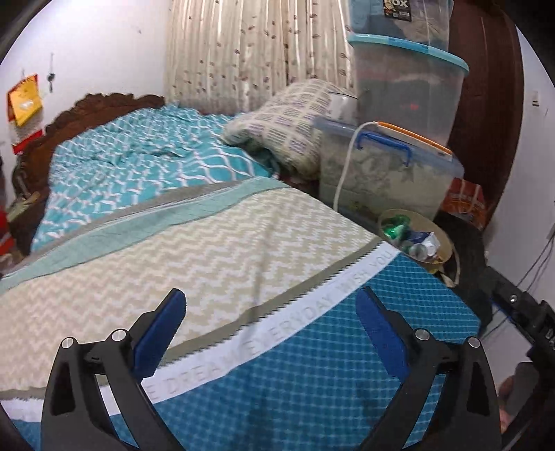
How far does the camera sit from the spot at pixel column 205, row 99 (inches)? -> 61.0 in
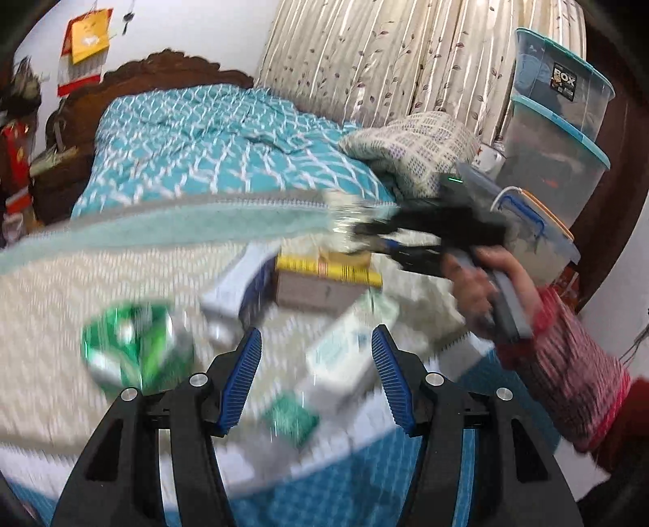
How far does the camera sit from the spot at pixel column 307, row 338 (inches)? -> 10.6 in
